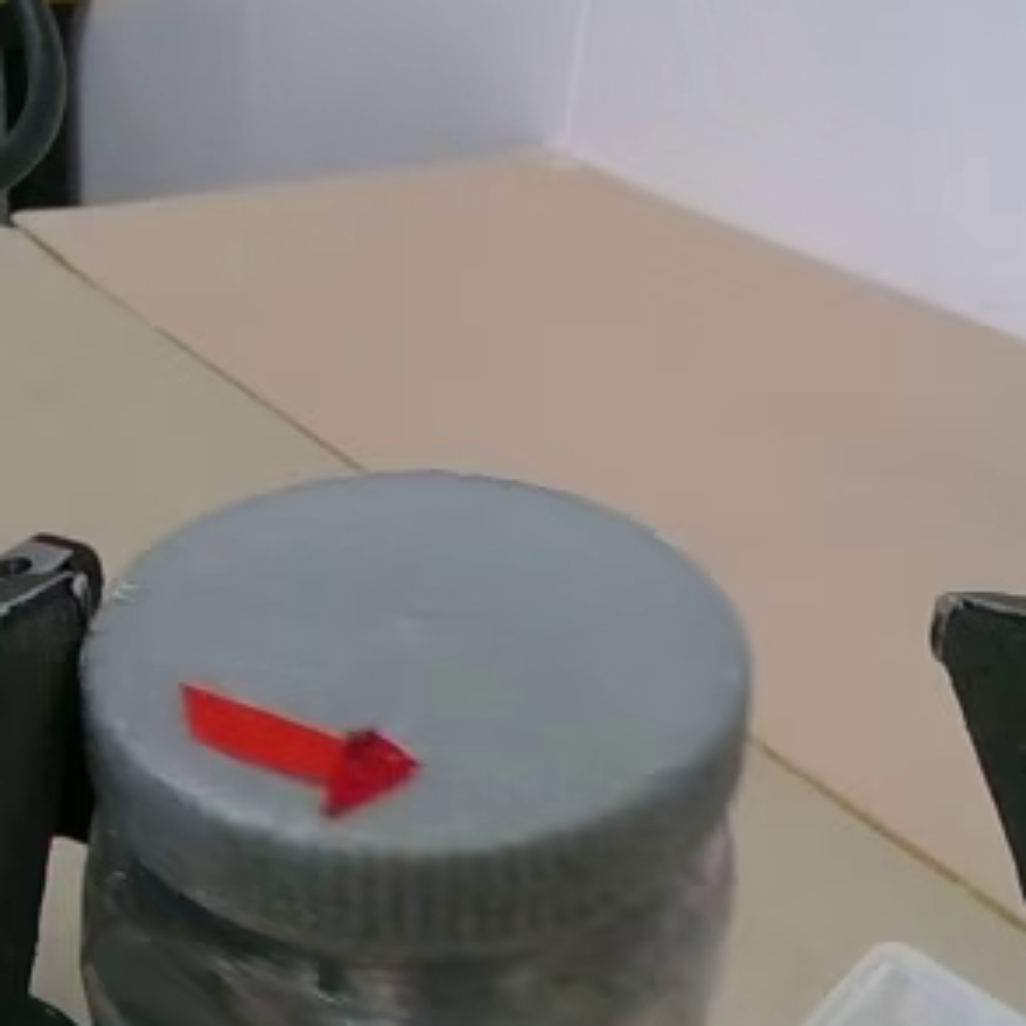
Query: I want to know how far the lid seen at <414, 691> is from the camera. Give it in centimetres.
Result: It's 9.6 cm away.
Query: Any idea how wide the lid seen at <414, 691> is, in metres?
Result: 0.045 m
